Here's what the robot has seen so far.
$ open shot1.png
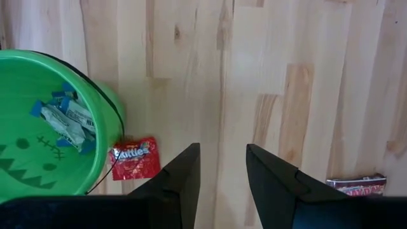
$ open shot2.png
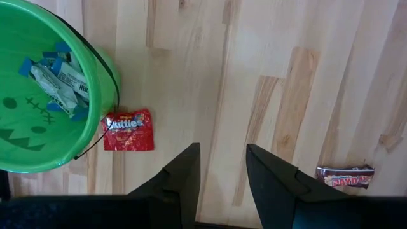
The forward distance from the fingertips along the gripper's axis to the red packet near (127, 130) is 0.206 m.
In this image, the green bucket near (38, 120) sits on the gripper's left.
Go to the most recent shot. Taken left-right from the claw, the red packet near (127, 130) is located 0.135 m to the left.
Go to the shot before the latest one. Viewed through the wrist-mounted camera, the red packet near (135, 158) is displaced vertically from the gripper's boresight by 0.125 m down.
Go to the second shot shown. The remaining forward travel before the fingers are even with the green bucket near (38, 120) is 0.159 m.
